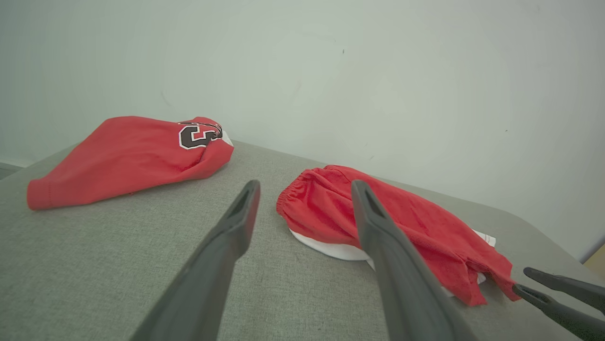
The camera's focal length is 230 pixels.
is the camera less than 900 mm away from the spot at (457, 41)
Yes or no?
yes
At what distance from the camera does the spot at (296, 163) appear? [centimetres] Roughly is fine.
about 45 cm
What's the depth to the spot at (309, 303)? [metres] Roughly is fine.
about 0.21 m
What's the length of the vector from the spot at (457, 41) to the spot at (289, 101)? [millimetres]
about 439 mm
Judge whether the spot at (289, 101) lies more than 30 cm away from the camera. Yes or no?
yes
